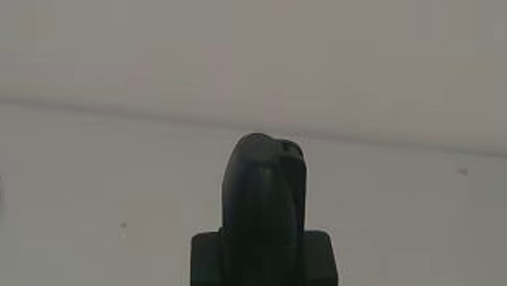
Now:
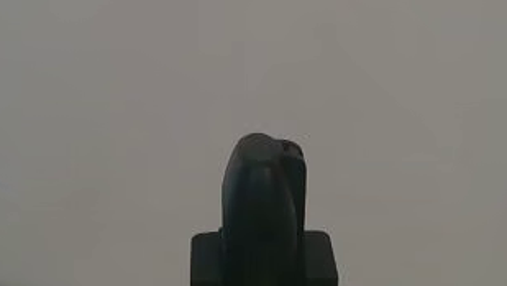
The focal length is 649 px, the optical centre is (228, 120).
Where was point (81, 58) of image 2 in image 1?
out of view
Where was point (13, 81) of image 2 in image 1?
out of view
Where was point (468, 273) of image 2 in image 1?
[353, 10]
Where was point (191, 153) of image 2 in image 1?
out of view
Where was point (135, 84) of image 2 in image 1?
out of view
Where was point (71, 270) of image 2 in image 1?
out of view
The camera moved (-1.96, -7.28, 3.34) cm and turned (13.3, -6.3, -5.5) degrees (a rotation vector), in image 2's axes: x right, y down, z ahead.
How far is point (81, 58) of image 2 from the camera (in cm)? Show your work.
Match in image 1: out of view, so can't triangulate
Depth: about 58.8 cm
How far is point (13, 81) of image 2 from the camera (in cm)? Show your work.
Match in image 1: out of view, so can't triangulate
Depth: about 62.4 cm
